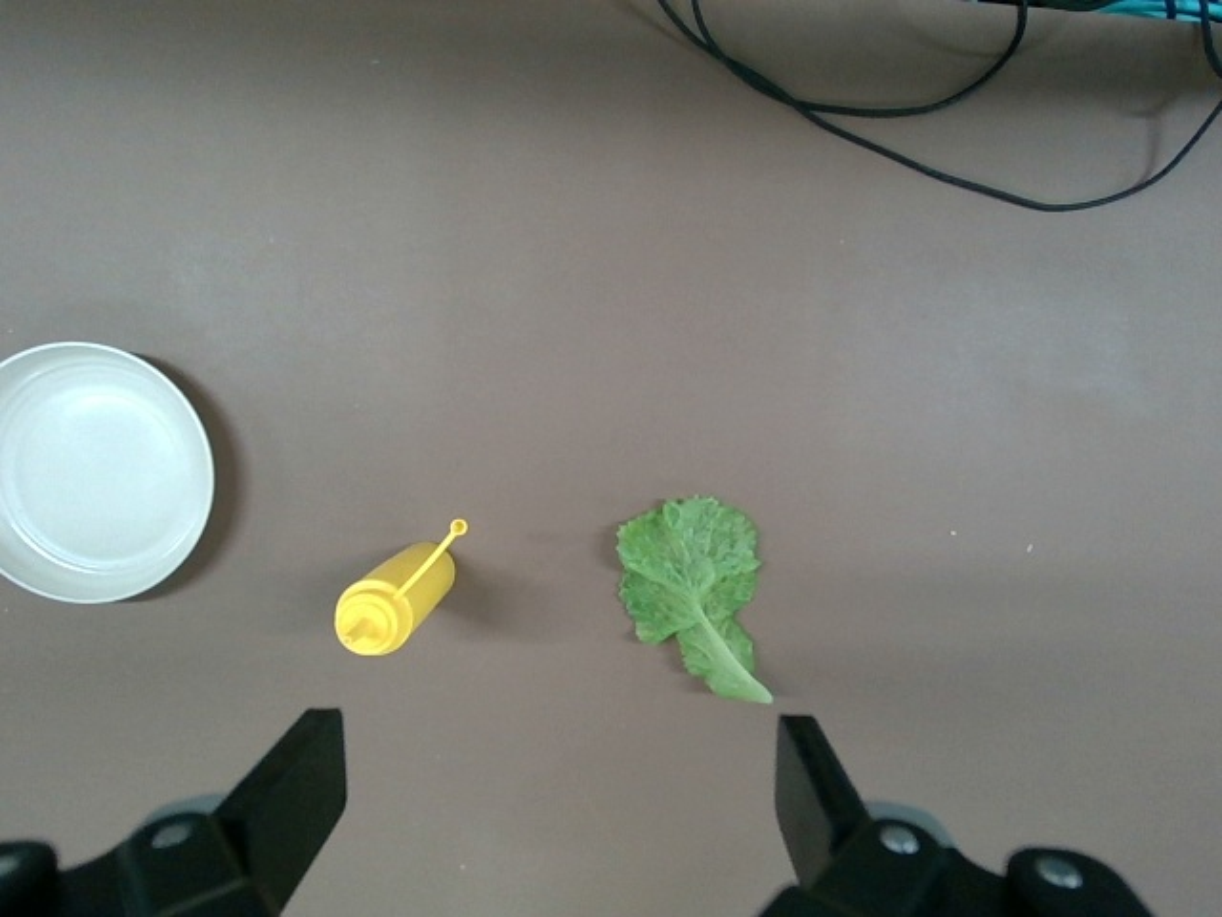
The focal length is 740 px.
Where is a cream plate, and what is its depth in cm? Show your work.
Position in the image: (96, 472)
Edges: (107, 346), (107, 602)
Size in the image = 602 - 346 = 256 px
Actual size: about 19.7 cm
Distance from the camera = focal length * actual size / size in the image = 740 * 19.7 / 256 = 56.9 cm
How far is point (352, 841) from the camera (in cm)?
60.8
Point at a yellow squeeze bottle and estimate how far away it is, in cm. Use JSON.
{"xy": [394, 602], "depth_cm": 44.4}
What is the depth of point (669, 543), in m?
0.577
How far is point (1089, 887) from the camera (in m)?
0.091
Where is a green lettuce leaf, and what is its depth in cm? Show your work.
Position in the image: (692, 583)
Edges: (683, 500), (698, 678)
Size in the image = sqrt((698 - 683)^2 + (678 - 500)^2) = 179 px
Actual size: about 14.0 cm
Distance from the camera = focal length * actual size / size in the image = 740 * 14.0 / 179 = 57.9 cm
